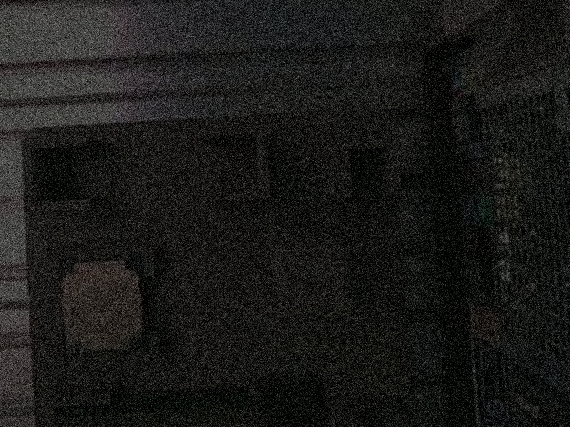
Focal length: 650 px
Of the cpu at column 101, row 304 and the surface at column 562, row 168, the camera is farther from the cpu at column 101, row 304.
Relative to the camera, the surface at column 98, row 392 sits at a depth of 14.1 inches.
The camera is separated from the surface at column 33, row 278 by 14.5 inches.
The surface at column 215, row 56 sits 14.8 inches from the camera.
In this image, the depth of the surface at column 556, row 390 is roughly 11.4 inches.
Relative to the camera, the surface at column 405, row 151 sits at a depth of 15.3 inches.
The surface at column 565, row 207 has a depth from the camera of 10.2 inches.
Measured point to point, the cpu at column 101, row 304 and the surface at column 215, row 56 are 6.2 inches apart.
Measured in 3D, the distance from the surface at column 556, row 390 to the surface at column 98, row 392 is 9.1 inches.
